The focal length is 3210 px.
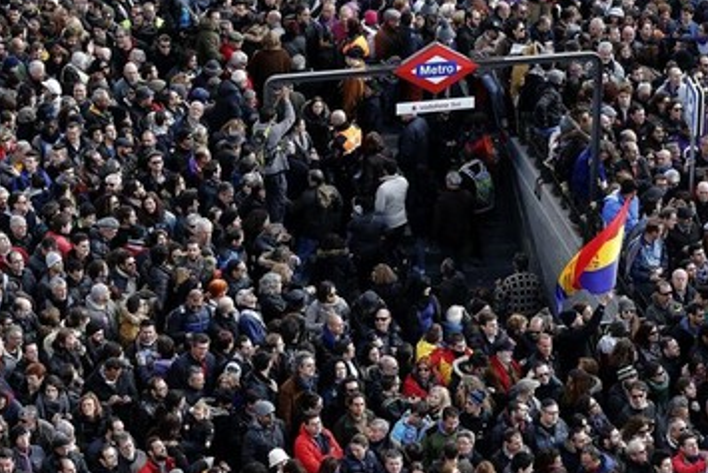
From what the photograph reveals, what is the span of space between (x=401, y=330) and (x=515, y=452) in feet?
12.5

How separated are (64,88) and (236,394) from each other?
6.78 m

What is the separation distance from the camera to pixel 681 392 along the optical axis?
986 inches

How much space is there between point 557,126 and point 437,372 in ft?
19.5

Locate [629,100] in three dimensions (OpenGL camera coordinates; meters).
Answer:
(2.60, 1.28, -30.44)

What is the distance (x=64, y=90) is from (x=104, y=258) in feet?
14.0

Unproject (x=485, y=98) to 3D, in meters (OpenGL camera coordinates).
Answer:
(1.29, 1.35, -31.63)

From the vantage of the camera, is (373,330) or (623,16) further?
(623,16)

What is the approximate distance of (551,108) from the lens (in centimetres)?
3103

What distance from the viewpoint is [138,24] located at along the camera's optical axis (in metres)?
32.4

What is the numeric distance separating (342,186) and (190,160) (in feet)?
7.33

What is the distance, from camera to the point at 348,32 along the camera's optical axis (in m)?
32.7

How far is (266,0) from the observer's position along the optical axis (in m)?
33.0

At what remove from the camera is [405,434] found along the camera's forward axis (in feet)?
79.2

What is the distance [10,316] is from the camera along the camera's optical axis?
25.1 m

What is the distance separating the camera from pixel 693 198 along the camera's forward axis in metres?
28.7

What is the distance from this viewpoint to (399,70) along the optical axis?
3000cm

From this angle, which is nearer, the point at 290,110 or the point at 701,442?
the point at 701,442

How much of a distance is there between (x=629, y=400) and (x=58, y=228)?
5097mm

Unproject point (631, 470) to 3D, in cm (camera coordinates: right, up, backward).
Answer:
(205, -173, -2384)
